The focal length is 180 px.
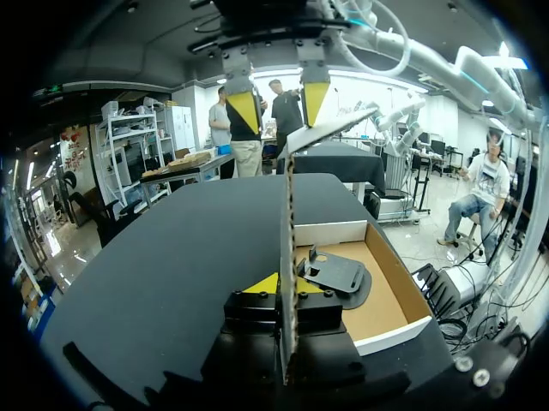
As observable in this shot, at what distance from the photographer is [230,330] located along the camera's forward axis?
0.065 metres

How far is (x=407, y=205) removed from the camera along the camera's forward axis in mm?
1516

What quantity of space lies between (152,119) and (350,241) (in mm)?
3792

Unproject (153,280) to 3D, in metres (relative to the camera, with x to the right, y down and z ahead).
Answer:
(-0.221, 0.118, 0.236)

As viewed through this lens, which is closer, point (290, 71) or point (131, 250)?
point (131, 250)

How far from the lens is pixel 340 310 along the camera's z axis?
7.2 cm

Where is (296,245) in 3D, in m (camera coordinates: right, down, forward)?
(0.024, 0.057, 0.303)

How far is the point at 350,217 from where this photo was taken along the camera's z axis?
384mm

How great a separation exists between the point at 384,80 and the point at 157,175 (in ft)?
17.757

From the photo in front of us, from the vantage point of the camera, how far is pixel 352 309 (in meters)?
0.182

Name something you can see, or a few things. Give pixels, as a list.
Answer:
- lid (286,214)

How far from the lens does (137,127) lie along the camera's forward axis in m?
2.153

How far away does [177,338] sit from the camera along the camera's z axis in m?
0.149

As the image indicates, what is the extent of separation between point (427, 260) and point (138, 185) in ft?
12.634

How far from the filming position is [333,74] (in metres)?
3.433

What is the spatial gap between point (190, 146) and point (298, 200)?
419.0 cm

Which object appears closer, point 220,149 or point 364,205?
point 364,205

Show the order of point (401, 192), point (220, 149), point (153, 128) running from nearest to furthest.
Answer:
point (401, 192) → point (220, 149) → point (153, 128)
